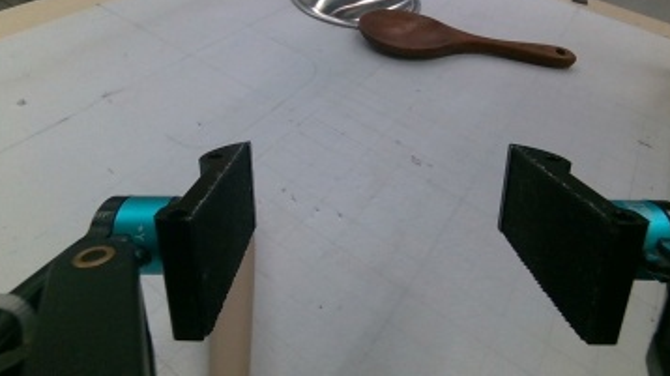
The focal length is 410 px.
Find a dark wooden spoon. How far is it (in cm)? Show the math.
Pixel: (403, 34)
Edges: (360, 25), (569, 67)
Size in pixels = √((569 − 360)² + (67 − 25)²) = 213 px
True size ≈ 20.9 cm
Depth = focal length × true size ÷ size in pixels = 410 × 20.9 ÷ 213 = 40.2 cm
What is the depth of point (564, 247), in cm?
8.1
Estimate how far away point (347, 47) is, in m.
0.383
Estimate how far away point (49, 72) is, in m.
0.315
